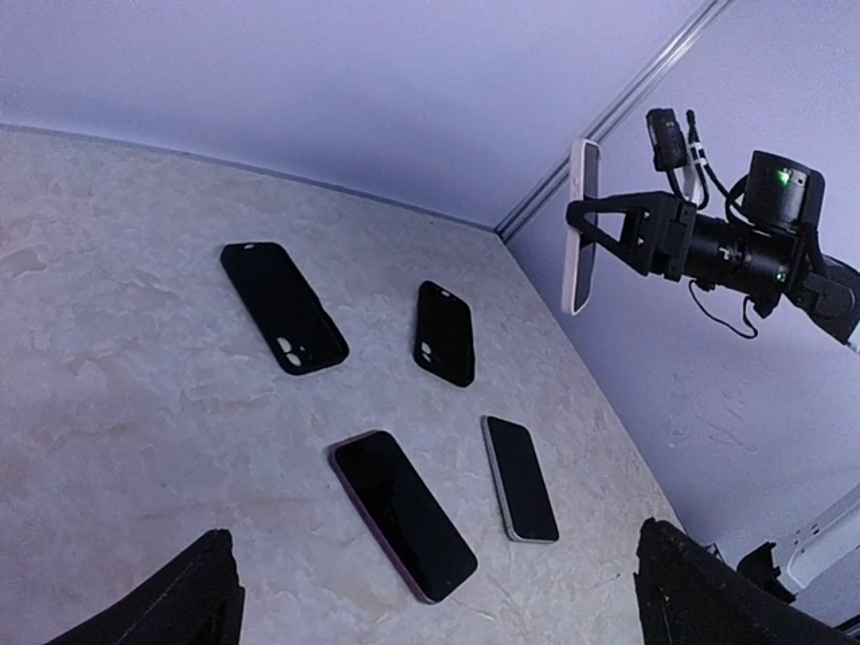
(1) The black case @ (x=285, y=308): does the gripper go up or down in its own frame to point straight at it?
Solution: down
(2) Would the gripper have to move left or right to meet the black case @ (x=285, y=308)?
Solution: left
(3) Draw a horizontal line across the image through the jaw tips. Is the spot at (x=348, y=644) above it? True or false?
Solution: false
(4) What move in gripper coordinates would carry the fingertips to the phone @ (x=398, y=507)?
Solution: 2.7 cm left, 20.4 cm down and 19.7 cm forward
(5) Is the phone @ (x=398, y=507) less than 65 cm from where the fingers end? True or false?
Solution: true
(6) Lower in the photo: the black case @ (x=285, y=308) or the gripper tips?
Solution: the gripper tips
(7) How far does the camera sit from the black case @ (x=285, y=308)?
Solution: about 43.1 cm
